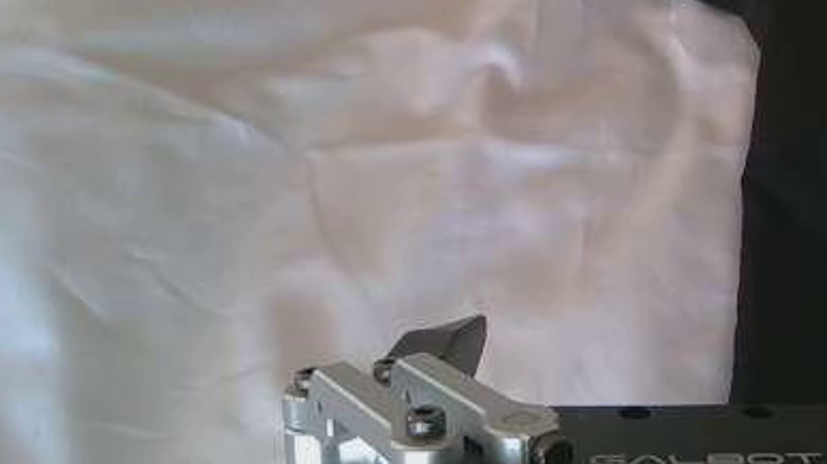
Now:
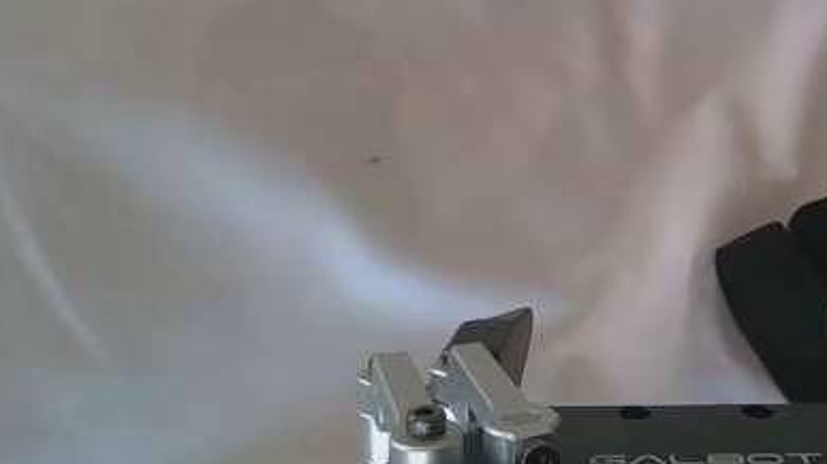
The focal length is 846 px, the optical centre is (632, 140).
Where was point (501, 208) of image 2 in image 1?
out of view
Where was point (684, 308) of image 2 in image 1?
out of view
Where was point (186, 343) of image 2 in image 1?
out of view
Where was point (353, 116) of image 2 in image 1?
out of view
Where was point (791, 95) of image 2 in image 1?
out of view
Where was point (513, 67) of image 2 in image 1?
out of view
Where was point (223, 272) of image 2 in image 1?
out of view
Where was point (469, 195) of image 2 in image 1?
out of view
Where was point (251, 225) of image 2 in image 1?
out of view
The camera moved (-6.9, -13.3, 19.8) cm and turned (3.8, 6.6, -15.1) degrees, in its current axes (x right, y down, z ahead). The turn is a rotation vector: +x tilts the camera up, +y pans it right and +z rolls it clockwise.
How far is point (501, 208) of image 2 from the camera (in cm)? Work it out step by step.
Same point in image 1: out of view, so can't triangulate
Depth by eye ≈ 25.9 cm
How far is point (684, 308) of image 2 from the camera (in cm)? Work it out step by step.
Same point in image 1: out of view, so can't triangulate
Depth by eye ≈ 25.0 cm
